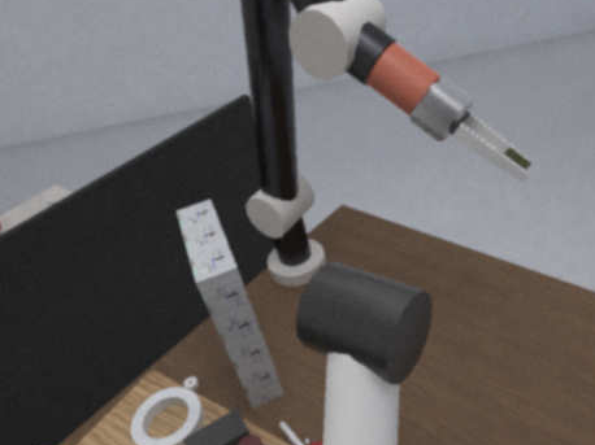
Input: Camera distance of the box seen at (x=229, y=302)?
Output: roughly 723 mm
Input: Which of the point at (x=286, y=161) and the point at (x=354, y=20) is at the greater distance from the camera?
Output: the point at (x=286, y=161)
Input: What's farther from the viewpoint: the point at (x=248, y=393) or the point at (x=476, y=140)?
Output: the point at (x=248, y=393)
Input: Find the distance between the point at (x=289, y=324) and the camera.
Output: roughly 987 mm
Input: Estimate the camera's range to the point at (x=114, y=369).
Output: roughly 1242 mm
